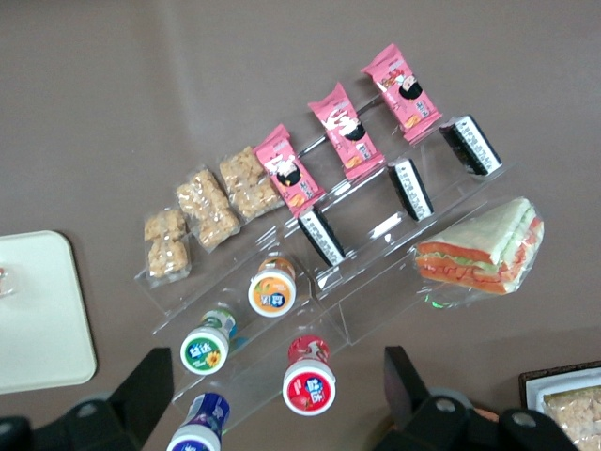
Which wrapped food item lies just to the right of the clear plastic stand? A sandwich
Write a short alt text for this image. Assorted snacks and a wrapped sandwich around a clear tiered display stand, seen from a gripper's camera.
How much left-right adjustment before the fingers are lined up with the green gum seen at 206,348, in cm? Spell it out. Left eleven centimetres.
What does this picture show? Packaged snacks, small white-bodied containers with colored labels and a wrapped sandwich are arranged on and around a clear plastic tiered stand on a gray-brown surface, with dark gripper fingers at the bottom edge.
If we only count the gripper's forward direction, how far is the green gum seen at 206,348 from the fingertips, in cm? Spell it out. Twenty-six centimetres.
